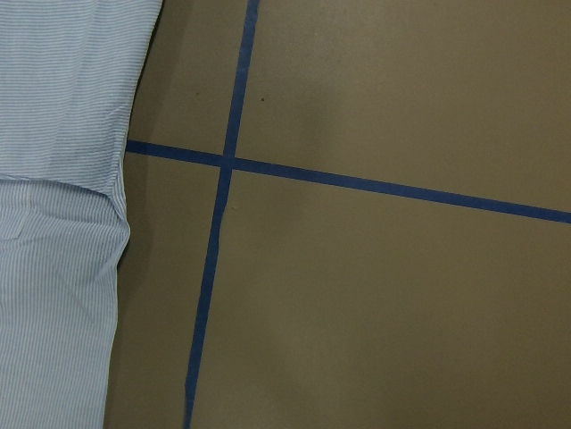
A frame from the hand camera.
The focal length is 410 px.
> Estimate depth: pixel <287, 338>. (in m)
0.355 m
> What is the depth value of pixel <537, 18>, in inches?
14.5 in
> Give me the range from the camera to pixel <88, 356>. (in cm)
33.6 cm
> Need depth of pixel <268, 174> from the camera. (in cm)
35.0 cm
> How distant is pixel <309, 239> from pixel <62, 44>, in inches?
10.0 in
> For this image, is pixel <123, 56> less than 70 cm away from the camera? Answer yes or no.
yes
